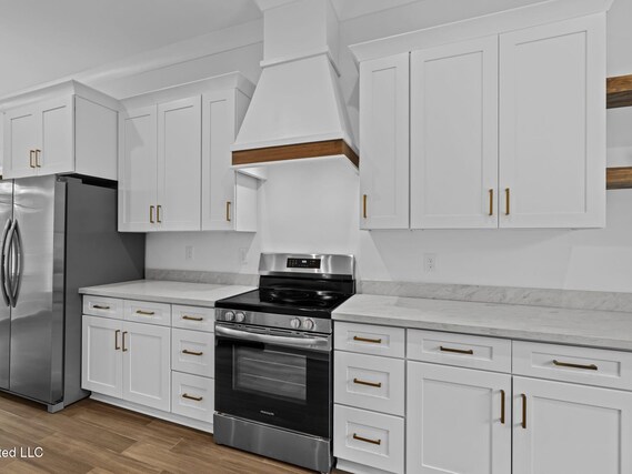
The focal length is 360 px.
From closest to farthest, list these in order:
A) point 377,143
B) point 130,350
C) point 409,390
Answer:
point 409,390
point 377,143
point 130,350

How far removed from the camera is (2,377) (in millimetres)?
2835

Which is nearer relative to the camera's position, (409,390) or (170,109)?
(409,390)

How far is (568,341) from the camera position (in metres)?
1.56

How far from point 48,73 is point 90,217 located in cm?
202

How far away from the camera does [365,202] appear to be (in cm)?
220

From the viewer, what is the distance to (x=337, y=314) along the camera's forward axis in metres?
1.95

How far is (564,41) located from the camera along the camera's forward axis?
6.01ft

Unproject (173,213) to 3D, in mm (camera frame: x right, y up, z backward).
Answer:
(-1140, 187, -2835)

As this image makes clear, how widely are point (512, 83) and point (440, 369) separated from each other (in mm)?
1511

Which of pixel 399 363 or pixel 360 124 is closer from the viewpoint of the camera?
pixel 399 363

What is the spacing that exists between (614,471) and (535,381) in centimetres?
43

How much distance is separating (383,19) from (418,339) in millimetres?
2172

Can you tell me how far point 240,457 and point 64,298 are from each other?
5.76 feet

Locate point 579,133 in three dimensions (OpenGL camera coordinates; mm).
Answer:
(1287, 507, -1821)

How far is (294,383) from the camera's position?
2051mm

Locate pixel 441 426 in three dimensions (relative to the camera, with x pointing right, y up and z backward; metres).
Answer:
(0.61, -0.93, -1.80)

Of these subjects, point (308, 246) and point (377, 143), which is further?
point (308, 246)

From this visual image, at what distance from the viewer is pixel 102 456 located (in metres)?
2.10

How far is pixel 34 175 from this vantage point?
2812 millimetres

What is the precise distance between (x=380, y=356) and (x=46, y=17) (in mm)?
3455

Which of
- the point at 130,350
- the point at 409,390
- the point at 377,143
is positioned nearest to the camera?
the point at 409,390

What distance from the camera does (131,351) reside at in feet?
8.44
